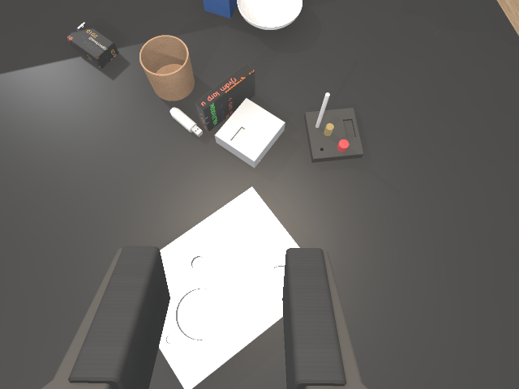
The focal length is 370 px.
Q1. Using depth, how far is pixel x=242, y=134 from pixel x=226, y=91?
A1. 5.2 cm.

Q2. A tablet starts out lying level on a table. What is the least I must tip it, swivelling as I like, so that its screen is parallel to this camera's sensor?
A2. 18°.

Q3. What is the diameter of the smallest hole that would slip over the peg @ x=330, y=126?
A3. 0.9 cm.

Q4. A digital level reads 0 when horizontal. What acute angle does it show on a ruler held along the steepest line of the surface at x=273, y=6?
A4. 1°.

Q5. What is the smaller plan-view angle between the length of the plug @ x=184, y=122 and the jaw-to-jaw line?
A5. 42°.

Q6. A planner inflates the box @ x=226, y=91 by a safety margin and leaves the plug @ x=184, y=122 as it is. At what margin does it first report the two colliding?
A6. 0.5 cm.

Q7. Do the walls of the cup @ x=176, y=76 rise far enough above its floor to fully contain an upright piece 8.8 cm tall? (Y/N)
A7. N.

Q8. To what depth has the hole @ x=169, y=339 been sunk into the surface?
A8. 0.3 cm.

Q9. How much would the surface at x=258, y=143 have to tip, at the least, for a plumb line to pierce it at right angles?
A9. 0°.

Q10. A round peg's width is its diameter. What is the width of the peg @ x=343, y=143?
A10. 1.2 cm.

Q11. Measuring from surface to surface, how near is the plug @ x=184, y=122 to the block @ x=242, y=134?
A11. 2.0 cm.

